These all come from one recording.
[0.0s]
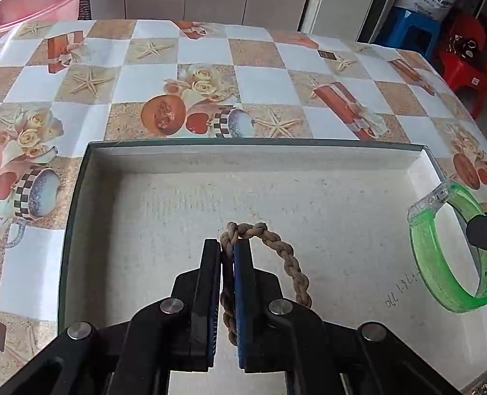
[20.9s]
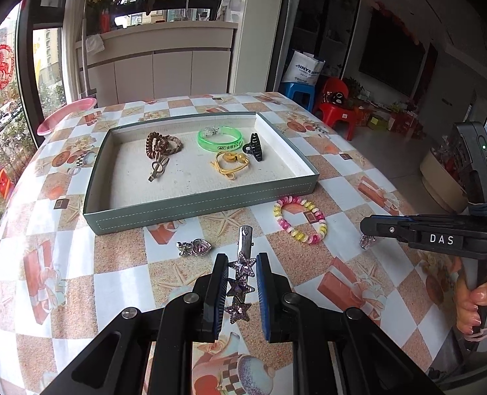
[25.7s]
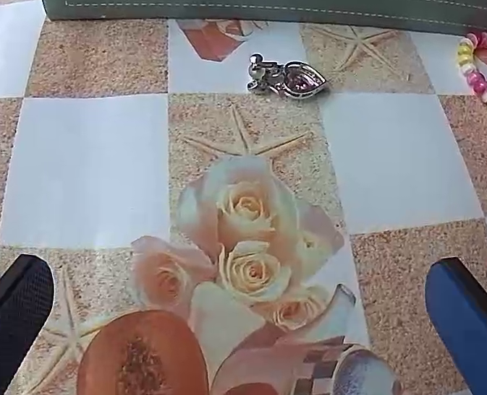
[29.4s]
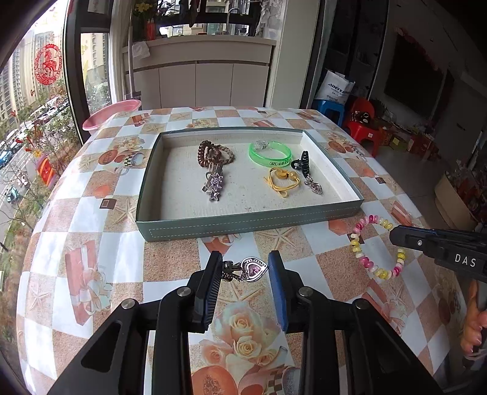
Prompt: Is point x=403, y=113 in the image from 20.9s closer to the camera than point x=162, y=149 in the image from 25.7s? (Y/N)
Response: N.

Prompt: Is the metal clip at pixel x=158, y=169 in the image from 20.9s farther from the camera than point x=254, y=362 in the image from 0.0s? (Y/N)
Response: Y.

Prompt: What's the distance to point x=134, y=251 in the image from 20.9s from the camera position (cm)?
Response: 18.1

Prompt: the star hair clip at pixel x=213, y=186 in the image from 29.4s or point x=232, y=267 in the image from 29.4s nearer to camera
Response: point x=232, y=267 in the image from 29.4s

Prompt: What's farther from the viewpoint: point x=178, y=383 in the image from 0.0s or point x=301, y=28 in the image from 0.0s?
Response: point x=301, y=28 in the image from 0.0s

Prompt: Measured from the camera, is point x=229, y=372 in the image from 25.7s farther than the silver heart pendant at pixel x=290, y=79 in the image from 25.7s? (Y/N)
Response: N.

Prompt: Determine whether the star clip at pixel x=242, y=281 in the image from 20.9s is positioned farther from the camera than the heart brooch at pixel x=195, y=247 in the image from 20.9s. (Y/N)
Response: N.

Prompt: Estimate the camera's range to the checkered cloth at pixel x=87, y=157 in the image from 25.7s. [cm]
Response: 16.1

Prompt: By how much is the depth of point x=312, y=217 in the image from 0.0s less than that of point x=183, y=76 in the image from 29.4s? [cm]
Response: 89.9

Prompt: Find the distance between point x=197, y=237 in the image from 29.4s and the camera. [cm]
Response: 20.3

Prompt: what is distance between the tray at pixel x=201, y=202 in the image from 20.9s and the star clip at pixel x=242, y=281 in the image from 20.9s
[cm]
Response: 11.5

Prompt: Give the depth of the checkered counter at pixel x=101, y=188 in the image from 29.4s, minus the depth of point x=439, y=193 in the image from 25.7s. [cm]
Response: 5.5

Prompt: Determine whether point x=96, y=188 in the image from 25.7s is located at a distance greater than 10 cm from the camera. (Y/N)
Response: Y.

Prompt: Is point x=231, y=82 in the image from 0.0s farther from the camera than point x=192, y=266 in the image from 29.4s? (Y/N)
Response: Y.

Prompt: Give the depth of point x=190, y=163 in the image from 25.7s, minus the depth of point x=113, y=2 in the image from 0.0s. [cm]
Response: -90.5

